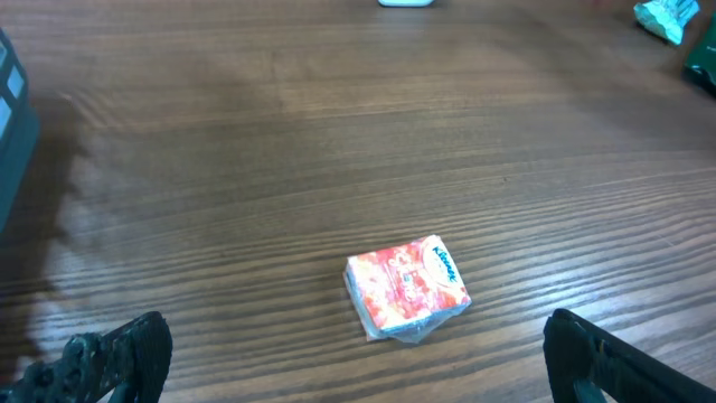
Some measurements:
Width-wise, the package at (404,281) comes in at 72mm.
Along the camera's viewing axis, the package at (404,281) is 238mm out.
